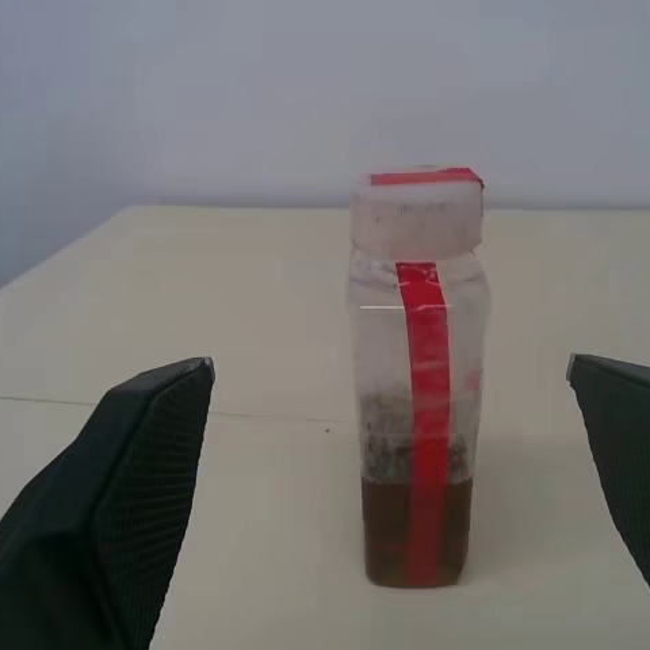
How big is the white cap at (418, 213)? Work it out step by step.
True size: about 3.7 cm
Edge pixels: (352, 213), (481, 213)
Apparent size = 481 - 352 = 129 px
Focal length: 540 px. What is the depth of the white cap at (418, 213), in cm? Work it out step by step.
Depth = focal length * true size / apparent size = 540 * 3.7 / 129 = 15.5 cm
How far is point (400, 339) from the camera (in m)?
0.16
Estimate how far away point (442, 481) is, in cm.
18.5
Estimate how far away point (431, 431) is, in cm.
17.4
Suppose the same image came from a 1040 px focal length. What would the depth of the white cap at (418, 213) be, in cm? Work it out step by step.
Depth = focal length * true size / apparent size = 1040 * 3.7 / 129 = 29.8 cm
